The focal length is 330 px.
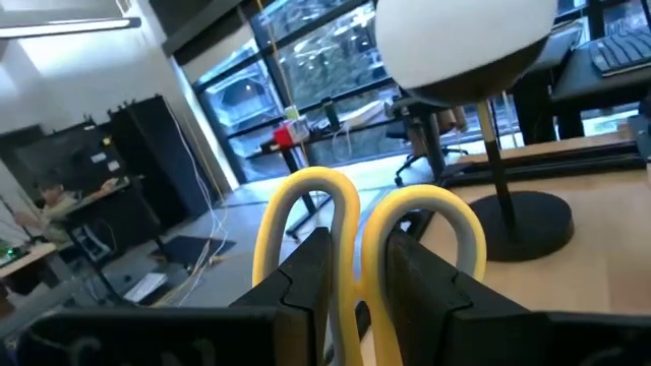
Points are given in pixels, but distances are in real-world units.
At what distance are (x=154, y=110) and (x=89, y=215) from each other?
1862 mm

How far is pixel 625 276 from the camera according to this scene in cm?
34.7

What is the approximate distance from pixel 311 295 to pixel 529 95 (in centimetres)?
94.4

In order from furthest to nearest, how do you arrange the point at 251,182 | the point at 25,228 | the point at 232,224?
1. the point at 251,182
2. the point at 232,224
3. the point at 25,228

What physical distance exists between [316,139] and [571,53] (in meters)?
1.517

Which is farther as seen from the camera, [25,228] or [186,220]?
[186,220]

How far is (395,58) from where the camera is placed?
386 millimetres

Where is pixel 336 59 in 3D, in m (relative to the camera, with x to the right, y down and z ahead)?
(0.083, -1.374, 3.554)

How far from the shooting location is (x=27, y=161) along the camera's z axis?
249.0cm

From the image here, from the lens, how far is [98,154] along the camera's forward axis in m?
2.634

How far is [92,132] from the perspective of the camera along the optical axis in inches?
102.92

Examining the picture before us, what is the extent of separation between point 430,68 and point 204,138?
485.3 cm

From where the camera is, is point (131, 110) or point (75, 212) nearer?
point (75, 212)

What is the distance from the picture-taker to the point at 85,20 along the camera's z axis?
3.908 m

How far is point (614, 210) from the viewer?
0.442 m

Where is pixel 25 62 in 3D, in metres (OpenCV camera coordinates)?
(-3.330, -1.366, 3.595)

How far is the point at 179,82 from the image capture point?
4605mm
